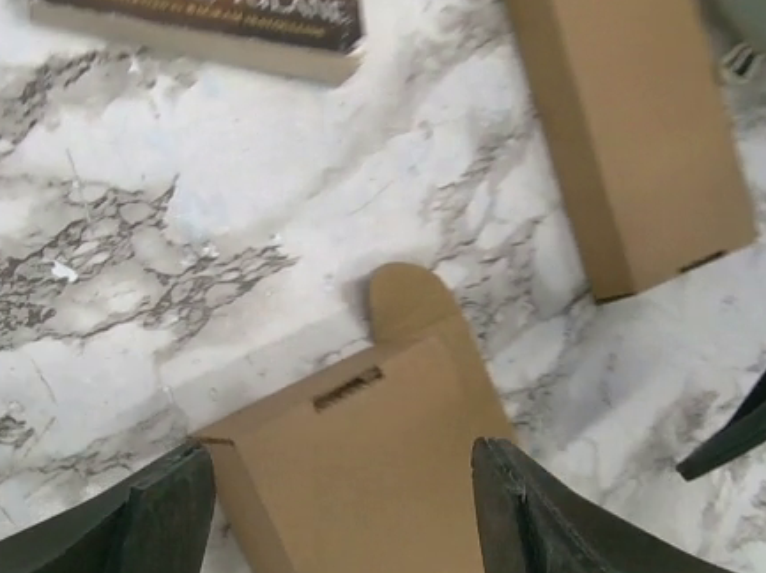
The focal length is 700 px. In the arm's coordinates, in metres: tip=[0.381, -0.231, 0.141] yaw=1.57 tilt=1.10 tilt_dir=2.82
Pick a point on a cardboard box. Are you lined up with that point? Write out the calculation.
Cardboard box: at (604, 9)
Spot straight below the gripper: (169, 457)
Gap right in the image ≈ 0.213 m
Gap up in the image ≈ 0.237 m
Image right, in the arm's axes = (cos(yaw), sin(yaw)) = (cos(1.57), sin(1.57)) = (0.001, 1.000)
Image up, in the arm's axes = (-sin(yaw), cos(yaw)) = (-1.000, 0.001)
Move = gap right × image right + gap up × image up = 0.213 × (0.001, 1.000) + 0.237 × (-1.000, 0.001) = (-0.237, 0.213) m
New position = tip + move = (0.381, -0.231) + (-0.237, 0.213) = (0.144, -0.018) m
Distance to move = √((-0.237)² + 0.213²) = 0.319 m
Lined up (within 0.02 m)? 0.319 ≥ 0.02, so no
